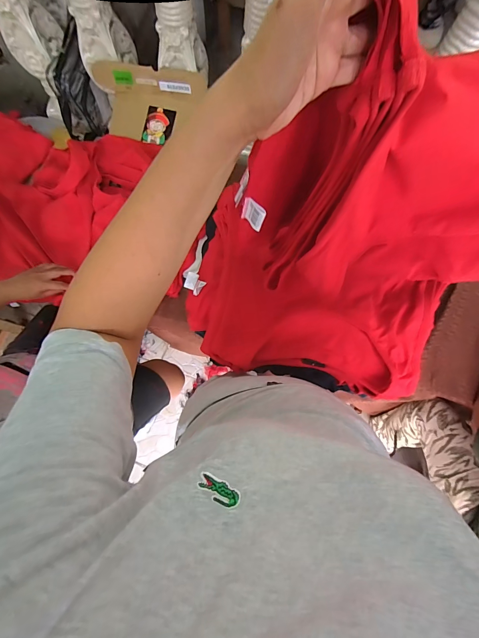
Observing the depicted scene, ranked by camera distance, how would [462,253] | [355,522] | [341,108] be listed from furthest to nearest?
1. [462,253]
2. [341,108]
3. [355,522]

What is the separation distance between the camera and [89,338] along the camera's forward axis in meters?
0.253

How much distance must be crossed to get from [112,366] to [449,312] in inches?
35.71

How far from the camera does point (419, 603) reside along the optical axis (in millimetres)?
185

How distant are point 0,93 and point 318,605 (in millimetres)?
2447

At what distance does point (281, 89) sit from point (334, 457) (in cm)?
27.4

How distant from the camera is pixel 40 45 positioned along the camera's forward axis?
0.789 metres

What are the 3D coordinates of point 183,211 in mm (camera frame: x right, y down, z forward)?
(-43, -82, 235)

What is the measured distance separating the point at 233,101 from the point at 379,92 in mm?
116

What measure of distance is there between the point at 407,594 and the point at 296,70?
1.041 feet

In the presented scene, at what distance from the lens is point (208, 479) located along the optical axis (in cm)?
22.1

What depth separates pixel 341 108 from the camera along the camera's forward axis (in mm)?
252

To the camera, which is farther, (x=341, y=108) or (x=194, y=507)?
(x=341, y=108)

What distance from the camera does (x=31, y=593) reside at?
13.8 cm

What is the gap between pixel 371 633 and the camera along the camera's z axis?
15.3 centimetres

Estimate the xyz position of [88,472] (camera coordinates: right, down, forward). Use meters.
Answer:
(-0.093, 0.094, 0.187)

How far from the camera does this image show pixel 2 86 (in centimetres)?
165.4

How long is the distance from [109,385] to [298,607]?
186 millimetres

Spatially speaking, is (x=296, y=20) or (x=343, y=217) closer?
(x=296, y=20)

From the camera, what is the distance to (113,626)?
0.140 m

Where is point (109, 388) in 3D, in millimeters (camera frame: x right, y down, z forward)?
(-102, 54, 238)

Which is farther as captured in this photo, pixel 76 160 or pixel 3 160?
pixel 3 160

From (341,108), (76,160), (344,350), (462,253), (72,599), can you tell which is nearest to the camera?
(72,599)
